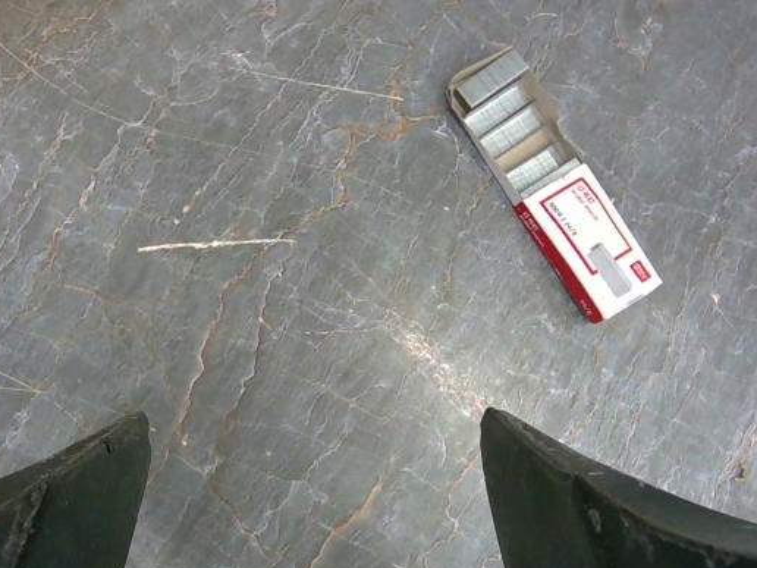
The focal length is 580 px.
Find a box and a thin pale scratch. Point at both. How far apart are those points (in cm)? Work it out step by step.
Box: pixel (506, 113), depth ~ 28.4 cm
Thin pale scratch: pixel (222, 242), depth ~ 26.1 cm
Offset across the image ~ 15.4 cm
Depth offset = 28.4 - 26.1 = 2.3 cm
Total distance = sqrt(offset across the image**2 + depth offset**2) = sqrt(15.4**2 + 2.3**2) = 15.6 cm
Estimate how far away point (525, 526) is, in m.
0.12
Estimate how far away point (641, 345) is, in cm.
28.5
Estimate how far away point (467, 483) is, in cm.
26.8
